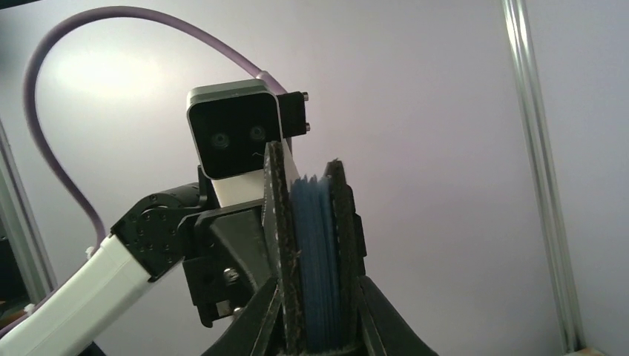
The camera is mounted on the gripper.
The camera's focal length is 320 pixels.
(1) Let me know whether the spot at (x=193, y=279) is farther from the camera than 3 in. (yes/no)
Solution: Yes
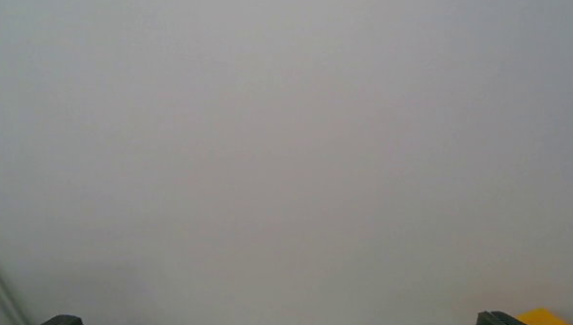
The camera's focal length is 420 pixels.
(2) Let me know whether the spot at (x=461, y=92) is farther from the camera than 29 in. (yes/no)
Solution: No
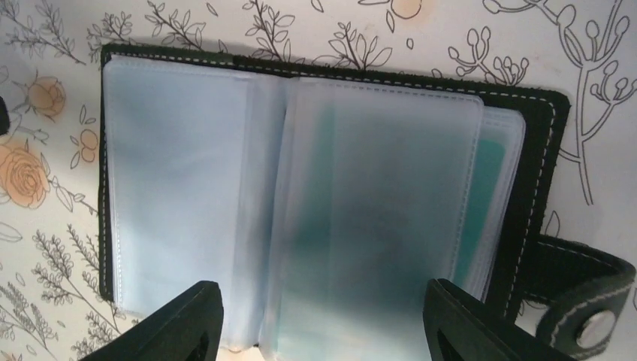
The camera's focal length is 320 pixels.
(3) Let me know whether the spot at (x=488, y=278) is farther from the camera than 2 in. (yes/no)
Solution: Yes
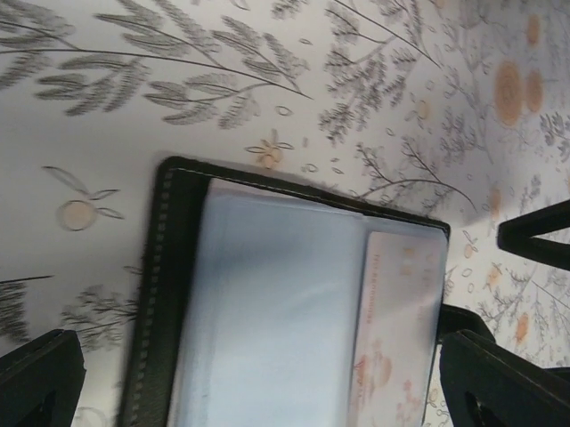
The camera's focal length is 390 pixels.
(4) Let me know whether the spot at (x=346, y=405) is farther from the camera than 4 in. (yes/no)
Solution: Yes
